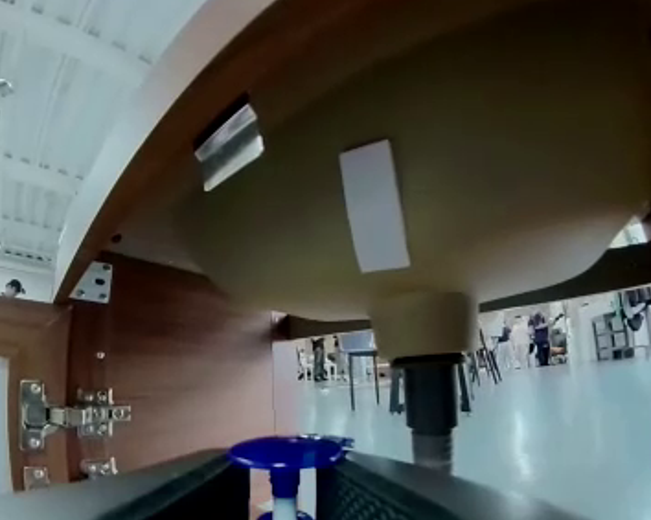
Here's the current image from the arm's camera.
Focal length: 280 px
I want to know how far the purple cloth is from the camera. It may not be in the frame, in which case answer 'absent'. absent
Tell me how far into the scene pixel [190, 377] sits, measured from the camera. 0.297 m
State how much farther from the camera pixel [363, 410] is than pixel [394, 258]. 1.552 m
